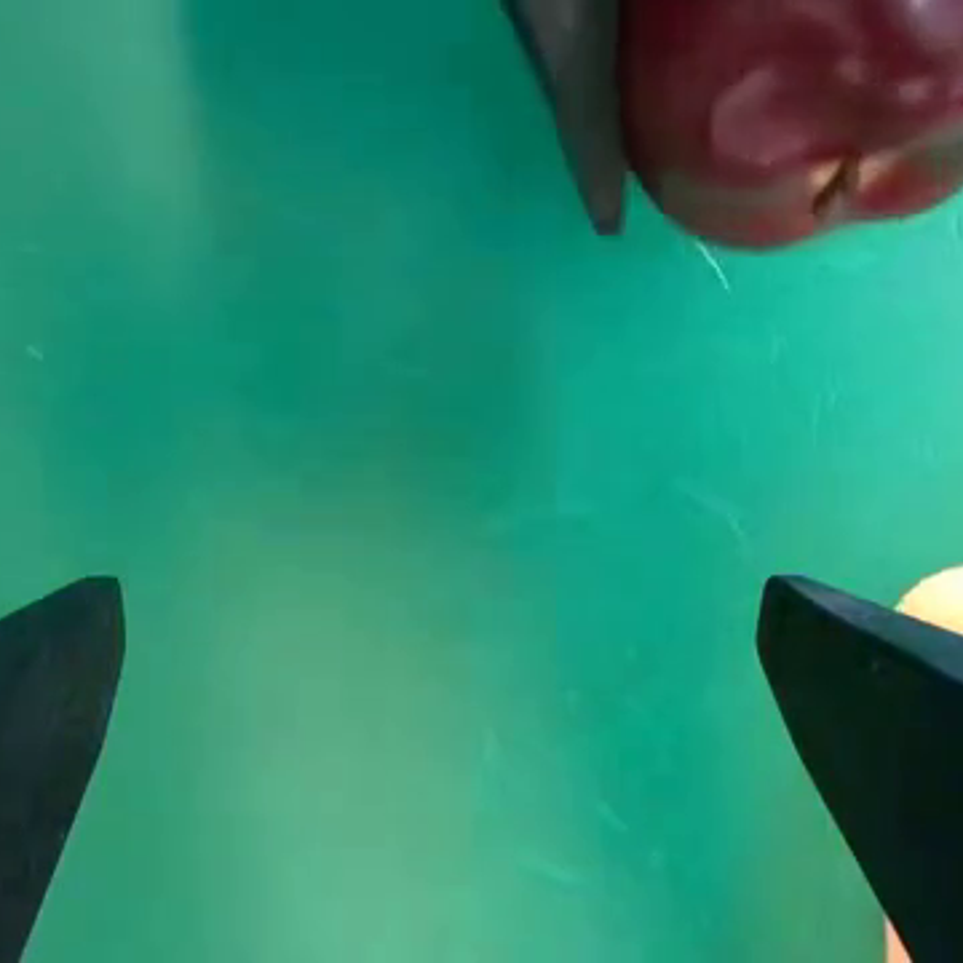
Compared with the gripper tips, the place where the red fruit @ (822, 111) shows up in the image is higher.
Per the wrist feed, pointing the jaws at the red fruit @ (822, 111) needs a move up.
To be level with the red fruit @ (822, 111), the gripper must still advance 33 mm.
